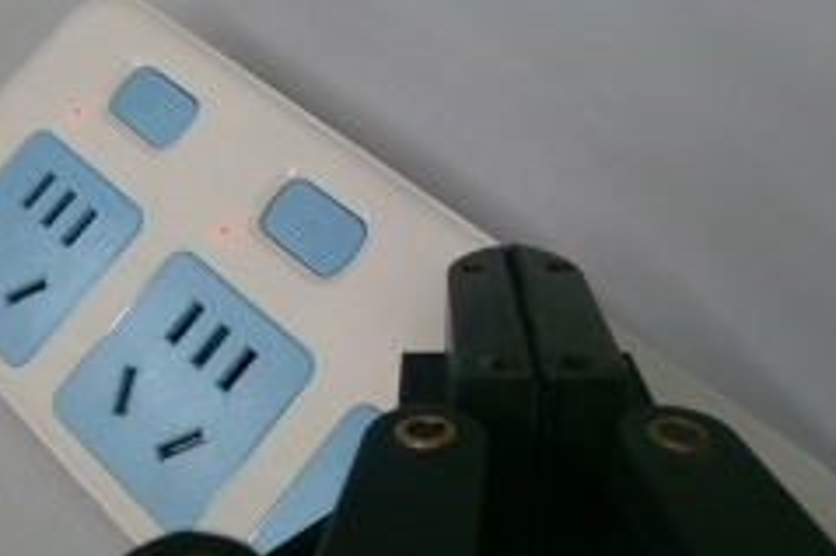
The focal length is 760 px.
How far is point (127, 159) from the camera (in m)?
0.137
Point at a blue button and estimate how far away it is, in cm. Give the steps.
Position in the image: (309, 225)
Endpoints: (292, 255), (333, 203)
Size in the image = sqrt((333 - 292)^2 + (255 - 203)^2) = 66 px
Physical size: about 1.1 cm
Distance = focal length * physical size / size in the image = 760 * 1.1 / 66 = 12.7 cm
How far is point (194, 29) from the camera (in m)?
0.181
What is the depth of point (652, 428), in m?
0.069
